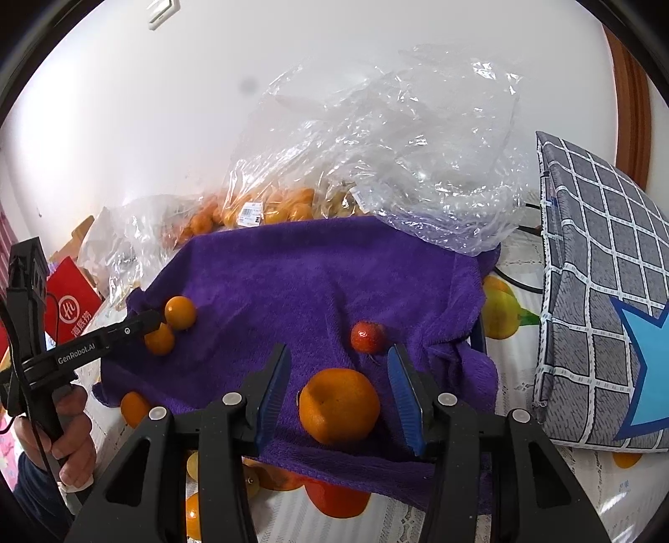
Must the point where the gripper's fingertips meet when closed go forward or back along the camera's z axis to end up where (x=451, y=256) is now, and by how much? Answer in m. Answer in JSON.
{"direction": "forward", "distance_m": 0.052}

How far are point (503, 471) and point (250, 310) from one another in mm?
223

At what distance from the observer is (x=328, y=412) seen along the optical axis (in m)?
0.112

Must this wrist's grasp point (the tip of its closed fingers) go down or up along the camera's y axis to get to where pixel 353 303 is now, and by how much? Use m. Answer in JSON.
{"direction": "up", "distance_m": 0.021}

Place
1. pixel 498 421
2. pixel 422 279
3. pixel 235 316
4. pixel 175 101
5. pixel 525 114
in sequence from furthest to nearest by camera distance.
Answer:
1. pixel 175 101
2. pixel 525 114
3. pixel 235 316
4. pixel 422 279
5. pixel 498 421

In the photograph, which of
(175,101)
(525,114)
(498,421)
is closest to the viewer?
(498,421)

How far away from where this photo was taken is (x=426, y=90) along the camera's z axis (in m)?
0.141

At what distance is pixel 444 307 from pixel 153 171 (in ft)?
2.191

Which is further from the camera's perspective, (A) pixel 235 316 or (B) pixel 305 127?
(B) pixel 305 127

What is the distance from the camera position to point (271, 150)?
34.1cm

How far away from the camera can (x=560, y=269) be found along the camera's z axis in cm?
14.1

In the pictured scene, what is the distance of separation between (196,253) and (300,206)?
0.153 m

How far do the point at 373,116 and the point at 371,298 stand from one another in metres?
0.201

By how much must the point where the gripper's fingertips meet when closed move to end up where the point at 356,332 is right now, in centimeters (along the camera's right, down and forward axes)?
(0.9, -0.6, 3.2)

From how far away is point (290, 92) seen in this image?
0.236 m

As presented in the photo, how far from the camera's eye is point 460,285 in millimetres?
158

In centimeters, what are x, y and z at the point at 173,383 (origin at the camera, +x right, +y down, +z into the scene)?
(-14.6, 8.7, 17.9)

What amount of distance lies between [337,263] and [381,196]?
3.09 inches

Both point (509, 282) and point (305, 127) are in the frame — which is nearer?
point (509, 282)

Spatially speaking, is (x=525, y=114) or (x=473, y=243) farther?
(x=525, y=114)

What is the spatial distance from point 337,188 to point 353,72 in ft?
0.647

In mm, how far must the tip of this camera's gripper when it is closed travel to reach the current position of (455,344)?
73

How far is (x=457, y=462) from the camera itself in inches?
1.93

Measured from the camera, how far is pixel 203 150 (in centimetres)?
40.8

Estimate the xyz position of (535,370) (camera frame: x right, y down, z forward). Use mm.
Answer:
(122, 54, 119)

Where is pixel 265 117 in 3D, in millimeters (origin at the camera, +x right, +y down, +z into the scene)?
(-106, -237, 299)

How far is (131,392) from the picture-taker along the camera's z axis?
14.0cm
